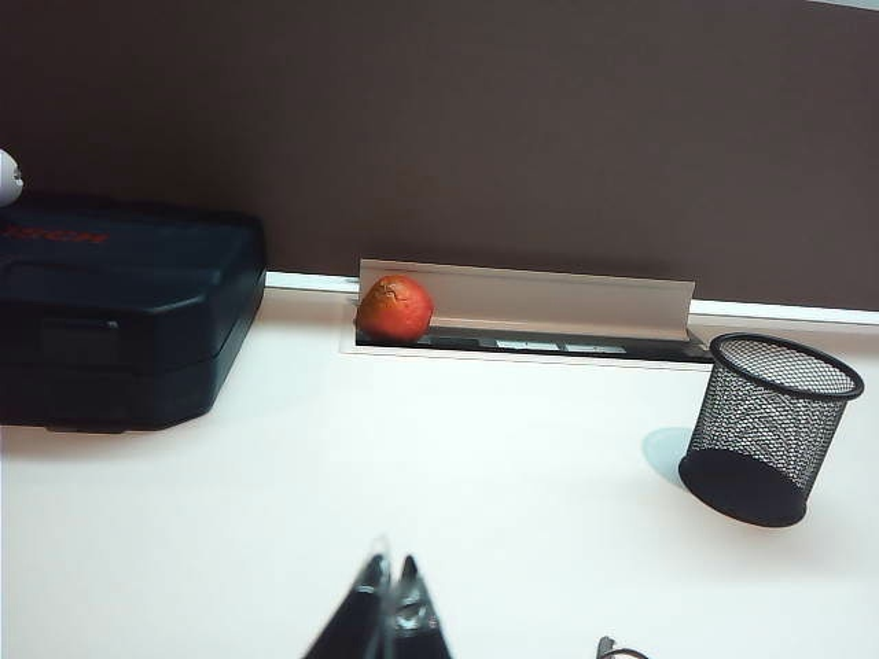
you're the gripper. is the black basket at (765, 427) less than 20 inches from your fingertips?
a) No
b) Yes
Answer: b
